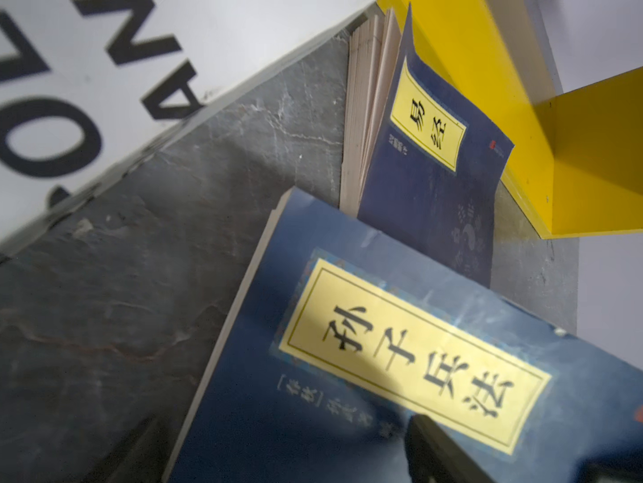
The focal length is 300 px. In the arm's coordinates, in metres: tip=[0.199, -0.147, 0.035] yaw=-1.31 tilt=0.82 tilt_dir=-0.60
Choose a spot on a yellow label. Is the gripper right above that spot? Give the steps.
Yellow label: at (355, 371)
Spot straight below the gripper: (276, 438)
Offset right in the image ≈ 0.022 m
Offset up in the image ≈ 0.019 m
Image right, in the arm's axes = (cos(yaw), sin(yaw)) = (cos(-1.31), sin(-1.31)) = (0.258, -0.966)
Image up, in the arm's axes = (-sin(yaw), cos(yaw)) = (0.966, 0.258)
Move = offset right * image right + offset up * image up = 0.022 * (0.258, -0.966) + 0.019 * (0.966, 0.258) = (0.024, -0.016) m
Goal = tip + move = (0.199, -0.147) + (0.024, -0.016) = (0.223, -0.163) m
Distance to move = sqrt(0.024^2 + (-0.016)^2) = 0.029 m
Lined up (within 0.02 m)? 0.029 >= 0.02, so no
